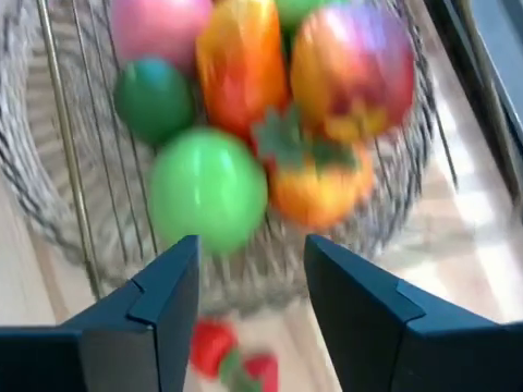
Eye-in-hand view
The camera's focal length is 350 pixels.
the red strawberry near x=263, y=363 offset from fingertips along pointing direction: 116 mm
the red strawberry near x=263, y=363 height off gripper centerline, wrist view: 163 mm down
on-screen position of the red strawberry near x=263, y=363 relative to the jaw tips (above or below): below
